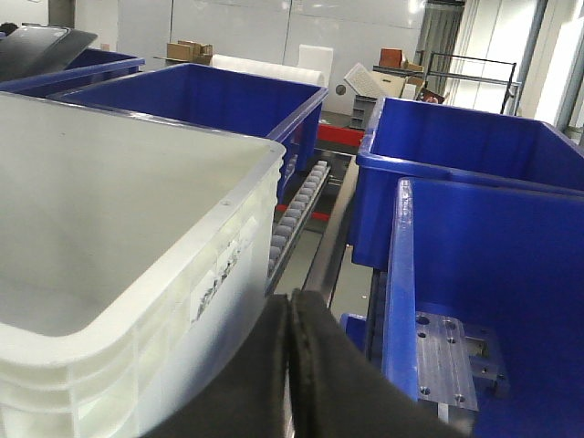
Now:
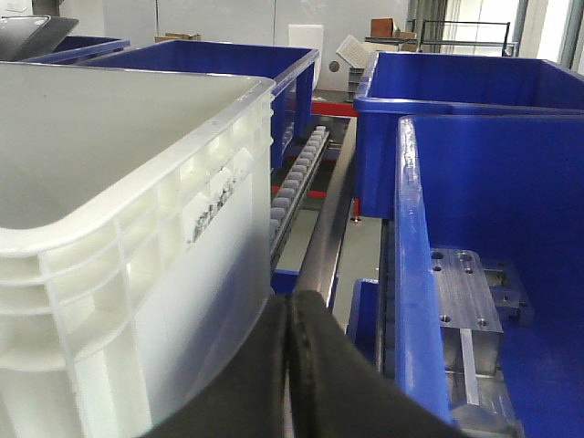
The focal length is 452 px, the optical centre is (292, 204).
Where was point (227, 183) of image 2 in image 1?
[232, 255]
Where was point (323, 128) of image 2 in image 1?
[324, 163]
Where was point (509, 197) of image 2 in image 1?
[497, 265]
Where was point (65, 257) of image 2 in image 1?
[88, 365]
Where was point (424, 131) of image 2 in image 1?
[421, 197]
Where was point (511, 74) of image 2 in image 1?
[510, 133]
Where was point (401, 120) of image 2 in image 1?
[401, 181]
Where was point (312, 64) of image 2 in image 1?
[320, 104]
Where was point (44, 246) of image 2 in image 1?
[73, 360]
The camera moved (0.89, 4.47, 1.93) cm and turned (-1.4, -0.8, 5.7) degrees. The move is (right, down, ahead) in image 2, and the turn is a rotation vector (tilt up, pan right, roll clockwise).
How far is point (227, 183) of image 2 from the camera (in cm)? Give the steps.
Same point in image 1: (232, 255)
Lens distortion: small
Corrected for the turn = (232, 255) rotated by (1.4, 0.8, -5.7) degrees = (243, 249)
Shift in y = 249 - 183 = 66 px
Pixels from centre = 249 - 204 = 45 px
Depth = (focal length * move down - pixels from centre * move ahead) / shift = (452 * 4.47 - 45 * 1.93) / 66 = (2020.44 - 86.85) / 66 = 1933.59 / 66 = 29.3 cm
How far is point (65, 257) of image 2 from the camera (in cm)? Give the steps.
Same point in image 1: (88, 365)
Lens distortion: small
Corrected for the turn = (88, 365) rotated by (1.4, 0.8, -5.7) degrees = (113, 371)
Shift in y = 371 - 257 = 114 px
Pixels from centre = 371 - 204 = 167 px
Depth = (focal length * move down - pixels from centre * move ahead) / shift = (452 * 4.47 - 167 * 1.93) / 114 = (2020.44 - 322.31) / 114 = 1698.13 / 114 = 14.9 cm
